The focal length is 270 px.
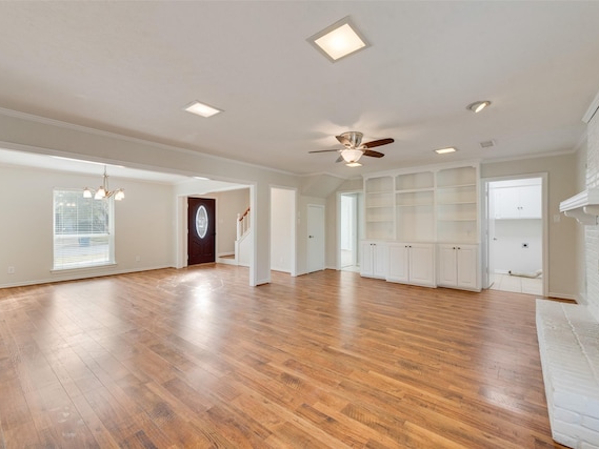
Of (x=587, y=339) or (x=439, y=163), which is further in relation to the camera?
(x=439, y=163)

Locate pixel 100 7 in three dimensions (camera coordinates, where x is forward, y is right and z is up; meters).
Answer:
(1.58, -1.11, 1.21)

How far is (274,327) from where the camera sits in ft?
11.6

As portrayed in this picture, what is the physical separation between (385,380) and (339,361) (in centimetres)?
48

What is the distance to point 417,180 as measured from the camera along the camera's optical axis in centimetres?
616

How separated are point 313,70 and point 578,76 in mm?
2210

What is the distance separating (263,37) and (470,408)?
2927mm

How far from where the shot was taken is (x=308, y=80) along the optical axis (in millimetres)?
2309

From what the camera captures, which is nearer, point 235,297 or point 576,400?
point 576,400

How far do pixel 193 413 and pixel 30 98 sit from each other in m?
3.25

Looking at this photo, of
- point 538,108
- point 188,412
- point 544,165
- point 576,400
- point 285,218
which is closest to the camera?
point 576,400

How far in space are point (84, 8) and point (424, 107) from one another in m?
2.80

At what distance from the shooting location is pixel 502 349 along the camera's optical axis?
9.10 ft

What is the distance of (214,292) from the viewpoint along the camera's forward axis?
536cm

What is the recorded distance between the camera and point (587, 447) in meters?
1.52

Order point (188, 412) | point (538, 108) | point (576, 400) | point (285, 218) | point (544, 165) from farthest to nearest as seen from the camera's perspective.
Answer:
point (285, 218), point (544, 165), point (538, 108), point (188, 412), point (576, 400)

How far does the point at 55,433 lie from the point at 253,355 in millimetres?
1456

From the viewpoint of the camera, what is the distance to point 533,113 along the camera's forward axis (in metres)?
2.93

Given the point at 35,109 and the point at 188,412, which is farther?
the point at 35,109

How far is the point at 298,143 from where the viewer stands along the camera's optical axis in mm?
4176

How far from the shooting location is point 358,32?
5.58ft

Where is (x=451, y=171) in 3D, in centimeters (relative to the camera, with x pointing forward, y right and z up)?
(570, 324, 112)

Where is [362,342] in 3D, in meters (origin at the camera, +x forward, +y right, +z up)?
(3.03, 0.71, -1.32)
